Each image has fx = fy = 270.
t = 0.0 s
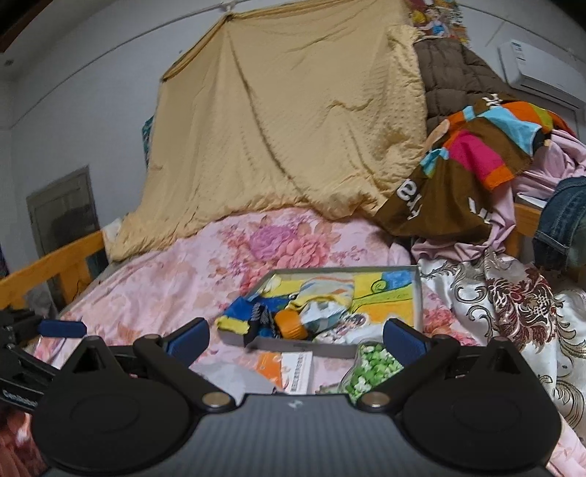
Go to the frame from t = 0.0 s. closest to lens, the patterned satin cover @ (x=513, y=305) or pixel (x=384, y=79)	The patterned satin cover @ (x=513, y=305).
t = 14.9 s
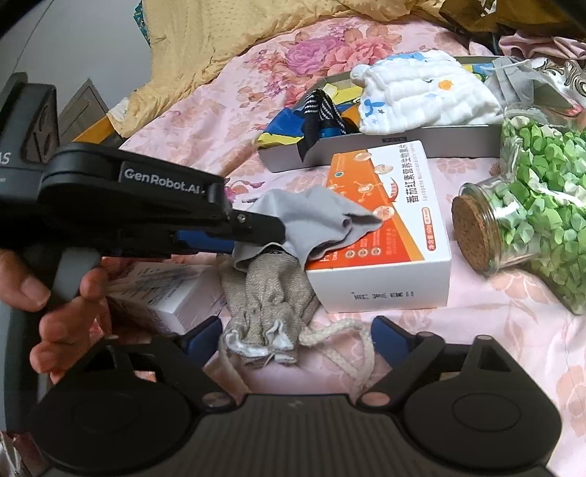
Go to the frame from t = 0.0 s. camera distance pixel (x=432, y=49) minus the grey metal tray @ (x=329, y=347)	9.1 inches.
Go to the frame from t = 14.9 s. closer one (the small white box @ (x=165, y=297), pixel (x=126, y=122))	The small white box @ (x=165, y=297).
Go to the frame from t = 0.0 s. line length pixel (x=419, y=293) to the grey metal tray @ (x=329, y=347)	8.8 inches.
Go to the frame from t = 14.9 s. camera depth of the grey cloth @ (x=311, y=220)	6.1 inches.
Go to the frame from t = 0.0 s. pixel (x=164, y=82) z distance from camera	41.6 inches.
